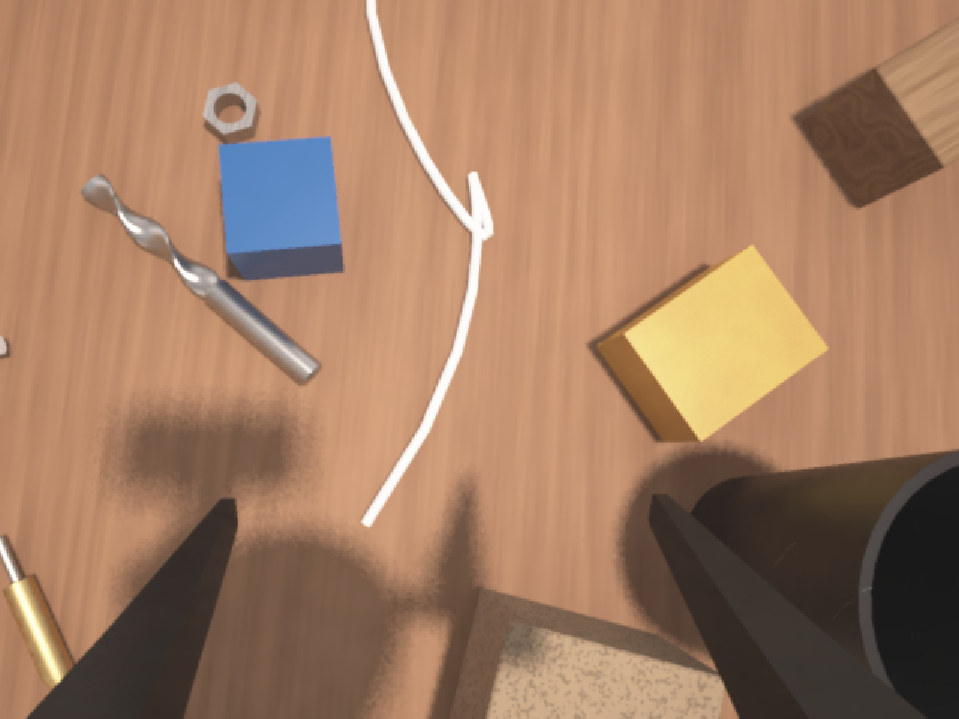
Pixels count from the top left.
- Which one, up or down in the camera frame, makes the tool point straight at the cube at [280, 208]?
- That's a move up.
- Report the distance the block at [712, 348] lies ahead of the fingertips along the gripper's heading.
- 11.1 cm from the fingertips.
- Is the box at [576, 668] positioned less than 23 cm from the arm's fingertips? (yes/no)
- yes
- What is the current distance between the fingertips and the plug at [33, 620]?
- The fingertips are 18.3 cm from the plug at [33, 620].
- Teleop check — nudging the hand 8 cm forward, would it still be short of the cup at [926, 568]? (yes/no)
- no
